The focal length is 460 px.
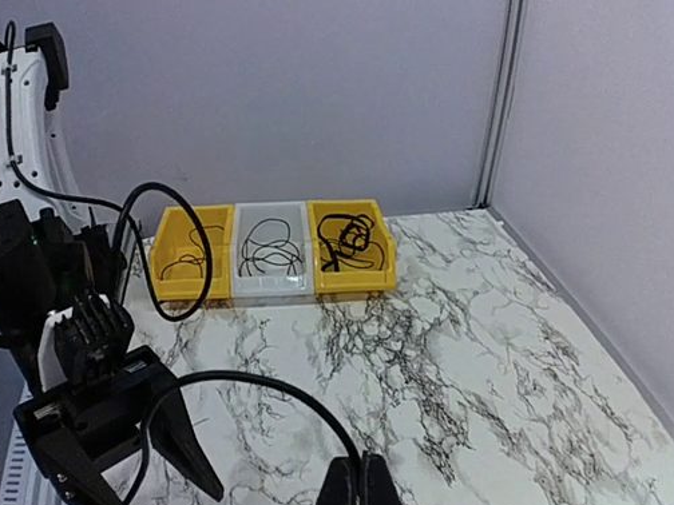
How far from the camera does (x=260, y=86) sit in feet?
2.530

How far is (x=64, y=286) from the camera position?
1.017 feet

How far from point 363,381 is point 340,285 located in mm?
154

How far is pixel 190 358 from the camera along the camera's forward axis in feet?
1.905

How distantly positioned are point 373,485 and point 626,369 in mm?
665

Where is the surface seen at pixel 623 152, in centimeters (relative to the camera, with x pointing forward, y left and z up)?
(57.3, -41.8, 14.4)

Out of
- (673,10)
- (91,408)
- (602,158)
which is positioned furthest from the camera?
(602,158)

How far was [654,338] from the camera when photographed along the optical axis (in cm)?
54.0

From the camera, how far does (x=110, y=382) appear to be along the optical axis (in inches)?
9.48

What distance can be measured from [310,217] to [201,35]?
14.26 inches

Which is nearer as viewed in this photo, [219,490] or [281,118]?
[219,490]

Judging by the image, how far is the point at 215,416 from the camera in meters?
0.511

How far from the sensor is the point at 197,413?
1.675 feet

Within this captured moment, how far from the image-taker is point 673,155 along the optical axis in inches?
18.93

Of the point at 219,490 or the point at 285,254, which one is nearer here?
the point at 219,490

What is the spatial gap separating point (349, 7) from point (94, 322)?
0.710 metres

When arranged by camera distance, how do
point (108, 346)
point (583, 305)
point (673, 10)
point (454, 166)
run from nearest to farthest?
point (108, 346), point (673, 10), point (583, 305), point (454, 166)

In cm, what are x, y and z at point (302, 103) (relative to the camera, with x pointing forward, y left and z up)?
(80.5, 6.3, 26.9)

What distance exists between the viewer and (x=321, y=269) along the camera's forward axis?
719mm

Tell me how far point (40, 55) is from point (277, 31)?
1.492 ft

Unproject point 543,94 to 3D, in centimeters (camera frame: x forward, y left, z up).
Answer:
(74.4, -37.3, 28.6)

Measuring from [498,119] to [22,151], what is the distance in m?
0.844

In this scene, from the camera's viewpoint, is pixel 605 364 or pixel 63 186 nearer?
pixel 63 186
